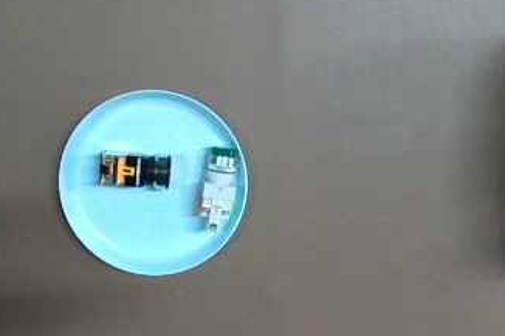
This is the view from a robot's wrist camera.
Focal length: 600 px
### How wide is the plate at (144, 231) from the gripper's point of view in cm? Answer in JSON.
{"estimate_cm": 18.6}

